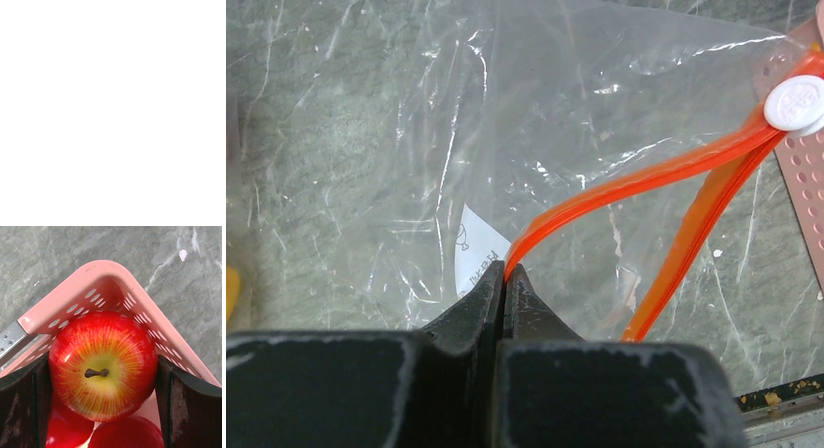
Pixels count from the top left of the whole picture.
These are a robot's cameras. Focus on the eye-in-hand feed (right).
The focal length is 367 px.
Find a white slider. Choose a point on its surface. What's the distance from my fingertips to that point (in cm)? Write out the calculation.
Where the fingertips would meet: pixel (526, 272), depth ≈ 14.9 cm
White slider: pixel (797, 103), depth ≈ 10.5 cm
Forward = object depth - fingertip depth = 10.5 - 14.9 = -4.4 cm
Right of the fingertips ≈ 7.8 cm
Down from the fingertips ≈ -5.5 cm
Straight-line distance = sqrt(forward^2 + right^2 + down^2) = sqrt((-4.4)^2 + 7.8^2 + (-5.5)^2) = 10.5 cm
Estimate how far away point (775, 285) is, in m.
0.320
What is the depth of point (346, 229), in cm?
29.5
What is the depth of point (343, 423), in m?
0.030
